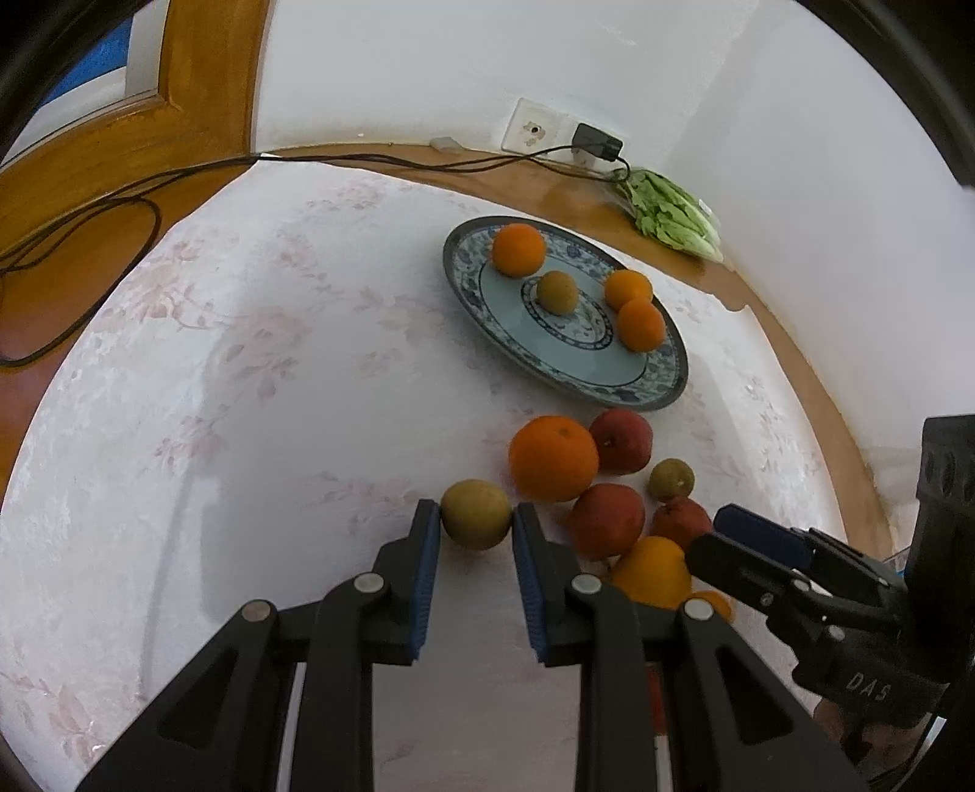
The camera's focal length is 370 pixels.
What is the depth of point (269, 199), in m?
0.217
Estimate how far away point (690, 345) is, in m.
0.280
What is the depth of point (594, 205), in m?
0.422
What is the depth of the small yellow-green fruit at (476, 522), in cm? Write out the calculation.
Actual size ≈ 2.4 cm
Endpoints: (476, 479), (476, 551)
Apparent size = 551 − 479 = 72 px
Depth = focal length × actual size ÷ apparent size = 370 × 2.4 ÷ 72 = 12.3 cm
